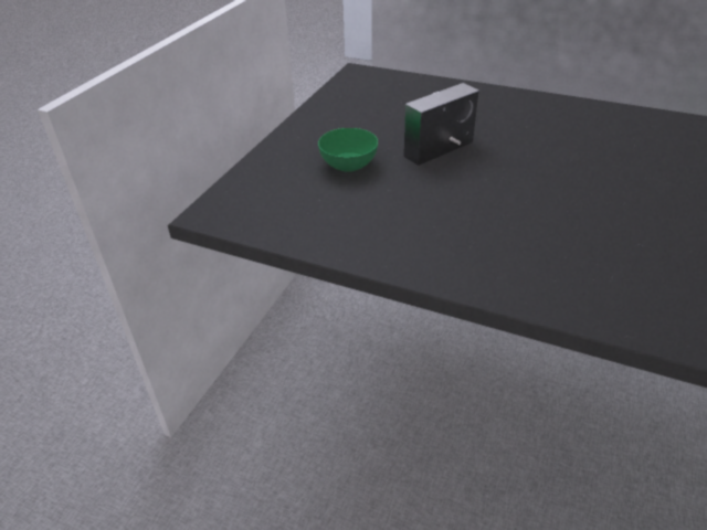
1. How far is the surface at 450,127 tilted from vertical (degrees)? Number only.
0
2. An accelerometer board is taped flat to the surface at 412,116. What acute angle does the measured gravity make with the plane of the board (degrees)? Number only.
0
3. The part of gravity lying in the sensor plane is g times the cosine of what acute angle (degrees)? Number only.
40
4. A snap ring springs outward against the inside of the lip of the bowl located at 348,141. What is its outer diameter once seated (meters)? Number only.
0.10
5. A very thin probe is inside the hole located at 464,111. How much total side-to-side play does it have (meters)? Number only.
0.04
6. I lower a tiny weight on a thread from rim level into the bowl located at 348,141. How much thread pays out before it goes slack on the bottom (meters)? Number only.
0.04
